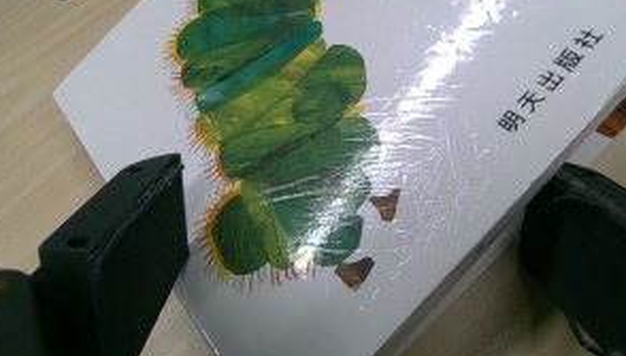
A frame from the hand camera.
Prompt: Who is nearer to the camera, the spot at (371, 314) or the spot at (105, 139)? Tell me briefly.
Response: Going with the spot at (371, 314).

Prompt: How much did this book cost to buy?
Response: The photo doesn't show what was paid for the book, so I can't tell.

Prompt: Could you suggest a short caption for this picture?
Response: A picture book with a green caterpillar on its cover sits between two black gripper fingers.

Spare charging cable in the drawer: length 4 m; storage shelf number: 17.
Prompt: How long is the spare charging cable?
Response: 4 m

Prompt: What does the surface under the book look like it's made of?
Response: It appears to be wood or a wood-look laminate, with a pale grain.

